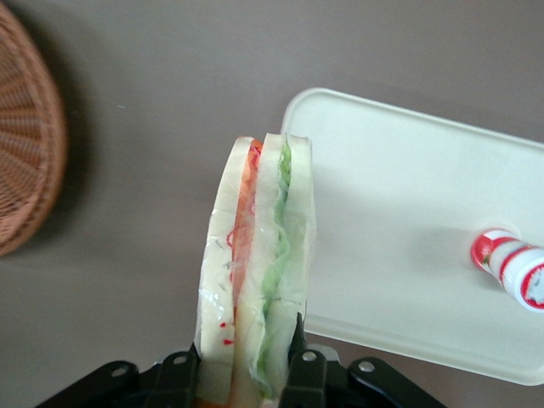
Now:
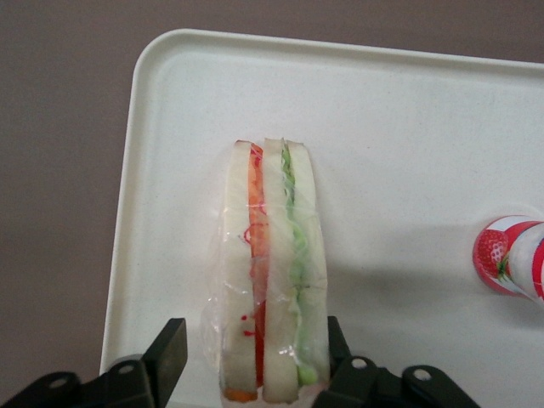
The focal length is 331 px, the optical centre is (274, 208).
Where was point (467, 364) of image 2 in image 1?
[453, 304]
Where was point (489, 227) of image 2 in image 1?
[484, 234]
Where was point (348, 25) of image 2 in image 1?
[429, 96]
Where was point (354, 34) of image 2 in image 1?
[431, 103]
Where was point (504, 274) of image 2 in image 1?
[486, 264]
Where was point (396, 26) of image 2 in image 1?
[459, 101]
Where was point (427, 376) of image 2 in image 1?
on the gripper
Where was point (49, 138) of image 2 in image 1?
[219, 145]
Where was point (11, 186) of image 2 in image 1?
[192, 172]
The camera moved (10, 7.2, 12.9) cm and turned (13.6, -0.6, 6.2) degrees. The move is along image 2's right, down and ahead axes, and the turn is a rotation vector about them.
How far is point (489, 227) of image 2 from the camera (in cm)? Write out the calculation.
Same point in image 1: (484, 234)
Lens distortion: small
Corrected for the turn = (484, 234) rotated by (-13.6, 0.6, -6.2) degrees = (503, 292)
Parallax in y = 292 - 227 = 65 px
Pixels from centre = 292 - 208 = 84 px
Depth = (focal length * move down - pixels from centre * move ahead) / parallax = (331 * 7.2 - 84 * 12.9) / 65 = (2383.2 - 1083.6) / 65 = 1299.6 / 65 = 20.0 cm
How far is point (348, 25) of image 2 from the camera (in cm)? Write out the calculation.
Same point in image 1: (429, 96)
Lens distortion: small
Corrected for the turn = (429, 96) rotated by (-13.6, 0.6, -6.2) degrees = (416, 163)
Parallax in y = 163 - 25 = 138 px
Pixels from centre = 163 - 208 = -45 px
Depth = (focal length * move down - pixels from centre * move ahead) / parallax = (331 * 7.2 - (-45) * 12.9) / 138 = (2383.2 - (-580.5)) / 138 = 2963.7 / 138 = 21.5 cm
